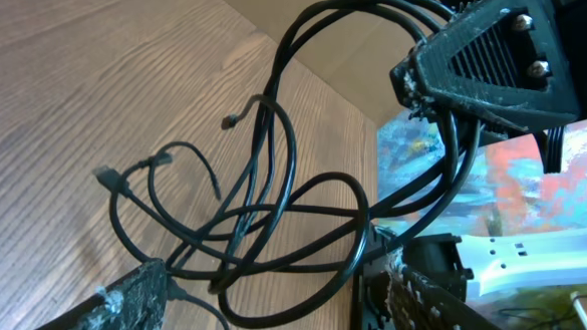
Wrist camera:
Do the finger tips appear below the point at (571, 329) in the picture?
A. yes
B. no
B

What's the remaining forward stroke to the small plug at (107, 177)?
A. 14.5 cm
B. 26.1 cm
B

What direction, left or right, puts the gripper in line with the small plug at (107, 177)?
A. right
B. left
B

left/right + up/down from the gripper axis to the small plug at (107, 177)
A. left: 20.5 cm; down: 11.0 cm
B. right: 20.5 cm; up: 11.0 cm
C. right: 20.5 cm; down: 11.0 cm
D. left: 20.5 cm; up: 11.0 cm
A

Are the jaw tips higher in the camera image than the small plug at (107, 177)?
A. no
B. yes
A

